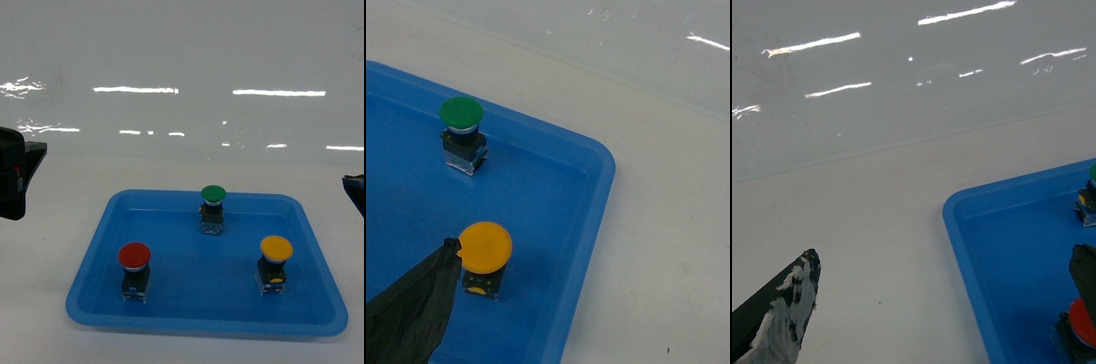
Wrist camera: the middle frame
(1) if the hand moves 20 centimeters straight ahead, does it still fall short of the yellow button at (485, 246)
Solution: no
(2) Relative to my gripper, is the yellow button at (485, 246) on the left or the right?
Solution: Easy: left.
